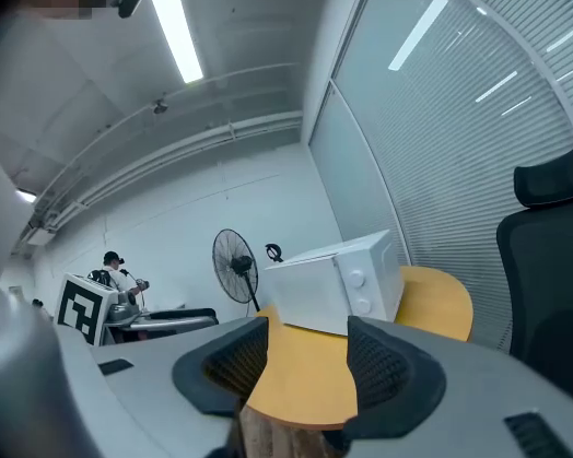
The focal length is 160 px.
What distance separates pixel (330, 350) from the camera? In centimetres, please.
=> 38.2
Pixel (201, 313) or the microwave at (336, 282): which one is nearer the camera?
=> pixel (201, 313)
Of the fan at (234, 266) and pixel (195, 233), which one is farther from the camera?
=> pixel (195, 233)
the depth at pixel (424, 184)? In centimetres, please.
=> 74.0
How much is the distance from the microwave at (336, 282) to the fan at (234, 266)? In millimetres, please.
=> 1431
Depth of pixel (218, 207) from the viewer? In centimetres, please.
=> 237.7
